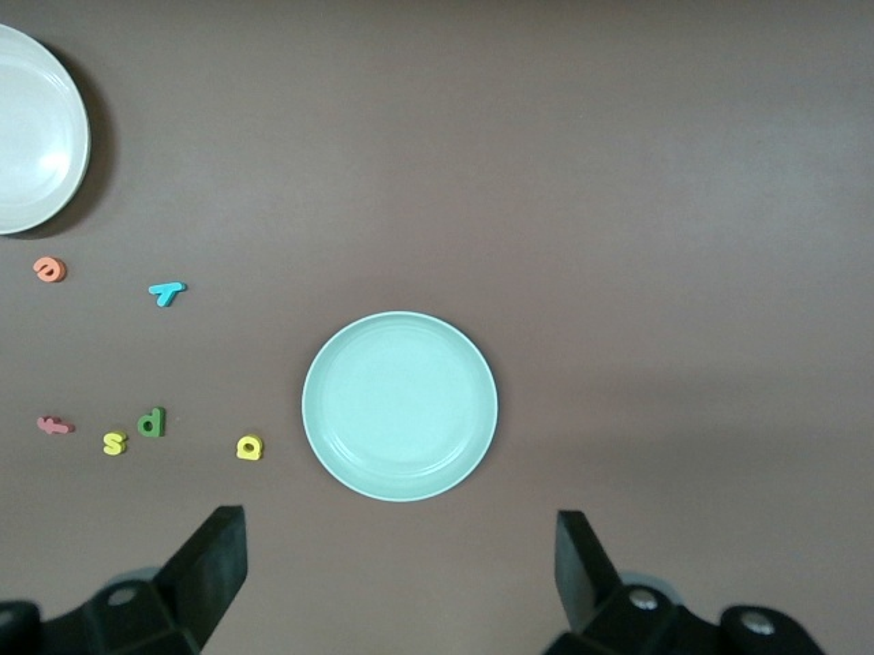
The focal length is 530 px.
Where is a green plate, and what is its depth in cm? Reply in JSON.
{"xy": [399, 407], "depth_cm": 55.7}
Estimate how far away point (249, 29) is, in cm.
51.8
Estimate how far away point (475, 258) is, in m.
0.542
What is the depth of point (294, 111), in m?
0.527
